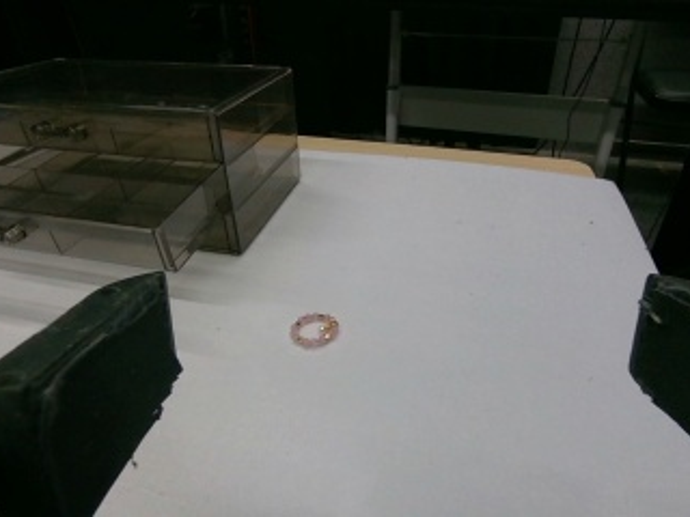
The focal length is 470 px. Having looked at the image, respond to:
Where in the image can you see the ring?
(315, 328)

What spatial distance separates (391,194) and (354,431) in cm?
24.6

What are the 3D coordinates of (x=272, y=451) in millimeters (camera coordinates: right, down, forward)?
(-32, 86, 209)

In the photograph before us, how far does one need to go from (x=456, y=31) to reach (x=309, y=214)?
5.127 ft

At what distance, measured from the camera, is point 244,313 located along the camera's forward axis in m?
0.289

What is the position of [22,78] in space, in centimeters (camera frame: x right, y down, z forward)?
(-26.7, -15.0, 39.4)

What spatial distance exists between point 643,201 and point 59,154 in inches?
82.46

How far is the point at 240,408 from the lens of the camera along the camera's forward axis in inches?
9.06

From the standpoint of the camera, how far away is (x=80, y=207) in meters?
0.349

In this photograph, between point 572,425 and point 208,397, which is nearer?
point 572,425

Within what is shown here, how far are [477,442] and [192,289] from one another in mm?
198

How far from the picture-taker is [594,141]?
66.47 inches

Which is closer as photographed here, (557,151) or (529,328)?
(529,328)

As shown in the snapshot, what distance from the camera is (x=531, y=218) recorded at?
0.376 meters

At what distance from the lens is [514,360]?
0.250 meters

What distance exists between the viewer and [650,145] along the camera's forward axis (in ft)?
6.978

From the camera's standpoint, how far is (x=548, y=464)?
0.200 metres

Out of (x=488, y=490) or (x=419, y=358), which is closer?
(x=488, y=490)
